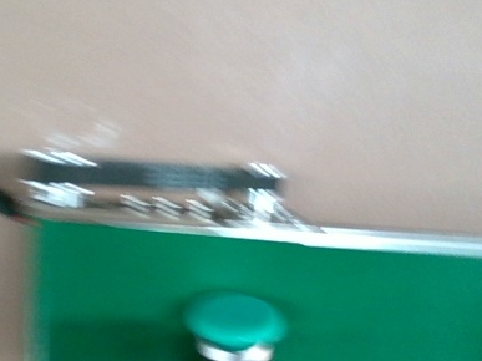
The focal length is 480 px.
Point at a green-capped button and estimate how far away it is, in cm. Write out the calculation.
Position in the image: (234, 321)
Edges: (184, 321), (284, 321)
Span in the image = 284 - 184 = 100 px
Physical span: about 4.7 cm
Depth = focal length * physical span / span in the image = 480 * 4.7 / 100 = 22.6 cm
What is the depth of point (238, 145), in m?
0.279
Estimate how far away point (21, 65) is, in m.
0.249
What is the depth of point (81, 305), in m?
0.215
